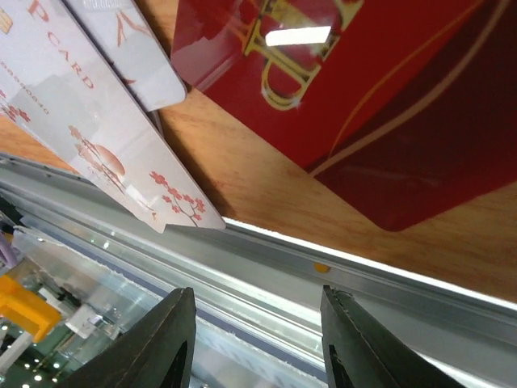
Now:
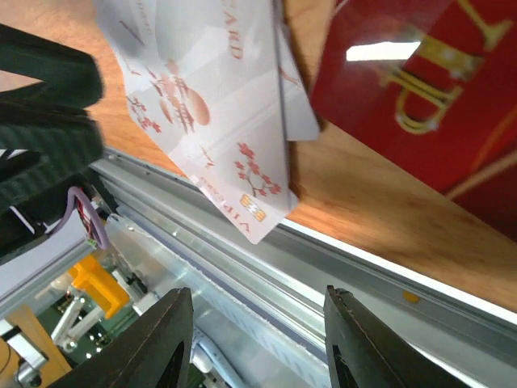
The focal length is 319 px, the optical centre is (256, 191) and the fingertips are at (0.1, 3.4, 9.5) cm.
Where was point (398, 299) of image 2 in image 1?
[312, 272]
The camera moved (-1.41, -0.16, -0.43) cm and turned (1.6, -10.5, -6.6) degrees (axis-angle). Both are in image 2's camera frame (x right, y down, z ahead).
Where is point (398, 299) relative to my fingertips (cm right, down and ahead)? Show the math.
In image 1: (312, 272)
Lens distortion: small
Without the rotation = (312, 272) rotated by (-1.6, 10.5, 6.6) degrees = (365, 295)
Shift in x = 365 − 398 = -33 px
Pixels from centre = 365 − 256 = 109 px
Depth = (focal length × move right − pixels from centre × move ahead) ÷ shift = (319 × (-1.41) − 109 × (-0.43)) ÷ (-33) = (-449.79 − (-46.87)) ÷ (-33) = -402.92 ÷ (-33) = 12.2 cm
Right of the camera = (x − centre x) × depth ÷ focal length = (398 − 256) × 12.2 ÷ 319 = 5.4 cm
Down from the camera = (y − centre y) × depth ÷ focal length = (299 − 191) × 12.2 ÷ 319 = 4.1 cm
Offset = (right, down, depth) − fingertips = (5.4, 4.1, 12.2) − (0.1, 3.4, 9.5) = (5.3, 0.7, 2.7) cm
Between the fingers? no
